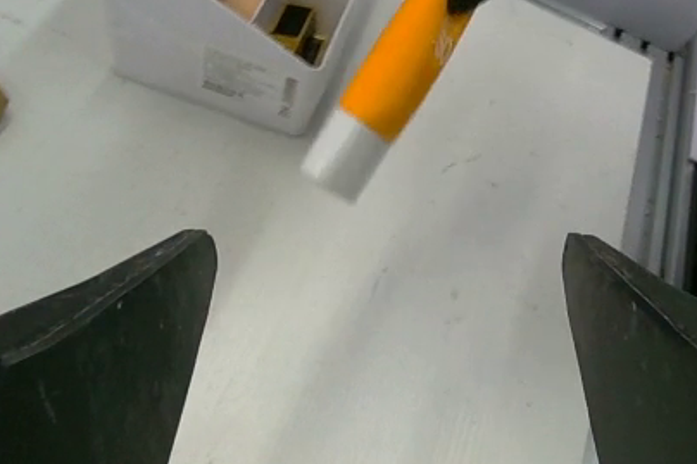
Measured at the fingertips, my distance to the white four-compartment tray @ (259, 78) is 31.5 cm.
